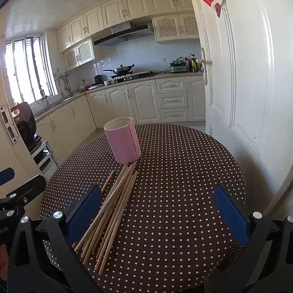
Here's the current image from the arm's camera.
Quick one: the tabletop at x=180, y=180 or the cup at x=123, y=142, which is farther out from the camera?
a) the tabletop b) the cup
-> b)
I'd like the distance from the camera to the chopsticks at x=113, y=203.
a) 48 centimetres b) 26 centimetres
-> b)
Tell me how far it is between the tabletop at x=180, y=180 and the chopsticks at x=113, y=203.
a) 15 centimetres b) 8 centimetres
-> a)
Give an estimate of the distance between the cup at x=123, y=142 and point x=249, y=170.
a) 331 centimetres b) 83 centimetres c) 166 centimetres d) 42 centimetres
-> d)
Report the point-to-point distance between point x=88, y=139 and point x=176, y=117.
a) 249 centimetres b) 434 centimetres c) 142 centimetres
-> c)
